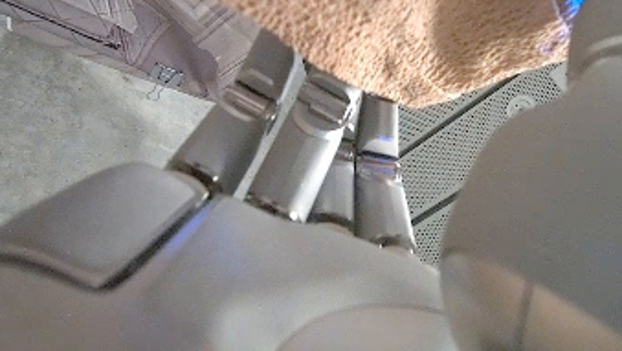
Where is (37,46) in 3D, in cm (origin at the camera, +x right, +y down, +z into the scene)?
(-46.9, -21.0, 75.1)

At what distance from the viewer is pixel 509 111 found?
105.2 centimetres

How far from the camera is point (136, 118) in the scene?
847 millimetres

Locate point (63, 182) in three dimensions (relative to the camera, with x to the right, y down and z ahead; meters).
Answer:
(-0.373, 0.006, 0.678)

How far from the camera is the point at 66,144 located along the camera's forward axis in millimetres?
710

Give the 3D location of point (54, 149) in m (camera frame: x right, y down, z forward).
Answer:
(-0.396, -0.042, 0.690)

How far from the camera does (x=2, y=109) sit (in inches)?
25.94

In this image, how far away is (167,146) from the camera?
875mm

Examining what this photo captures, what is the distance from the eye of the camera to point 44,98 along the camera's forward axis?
0.718 m

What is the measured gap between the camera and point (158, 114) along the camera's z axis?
35.40 inches

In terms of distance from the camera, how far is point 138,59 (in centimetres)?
70.6

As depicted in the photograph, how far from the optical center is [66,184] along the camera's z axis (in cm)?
68.0
